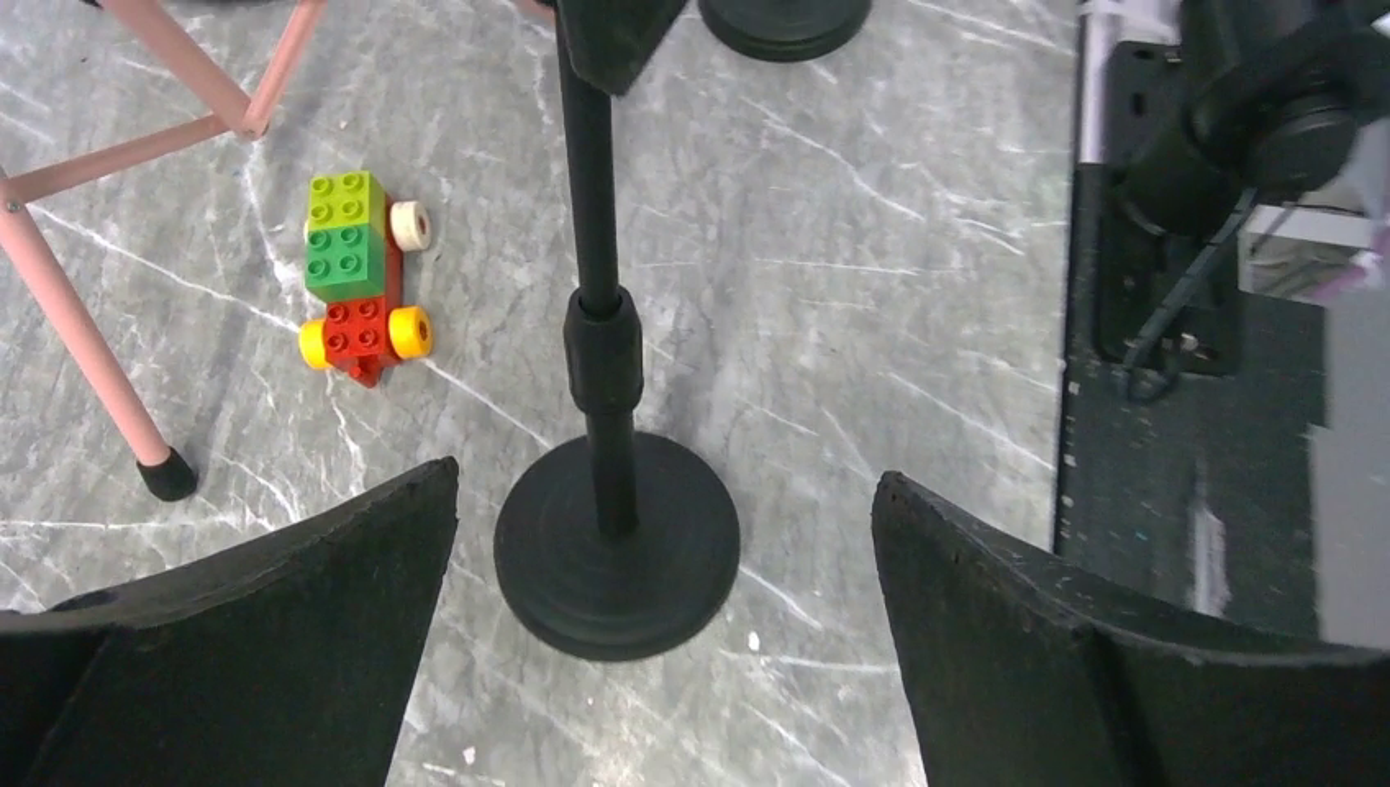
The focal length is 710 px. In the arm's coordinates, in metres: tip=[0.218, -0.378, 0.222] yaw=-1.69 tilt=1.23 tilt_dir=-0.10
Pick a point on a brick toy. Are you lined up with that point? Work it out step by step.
Brick toy: at (364, 228)
Where the gripper would land if lowered vertically: (706, 569)
Gap right in the picture ≈ -0.173 m
Gap up in the picture ≈ 0.167 m
Picture right, in the arm's axes = (cos(yaw), sin(yaw)) = (cos(-1.69), sin(-1.69)) = (-0.119, -0.993)
Picture up, in the arm's axes = (-sin(yaw), cos(yaw)) = (0.993, -0.119)
Move = gap right × picture right + gap up × picture up = -0.173 × (-0.119, -0.993) + 0.167 × (0.993, -0.119) = (0.186, 0.152) m
New position = tip + move = (0.218, -0.378) + (0.186, 0.152) = (0.404, -0.226) m
Length of the move = √(0.186² + 0.152²) = 0.240 m
Lined up (within 0.02 m)? 0.240 ≥ 0.02, so no
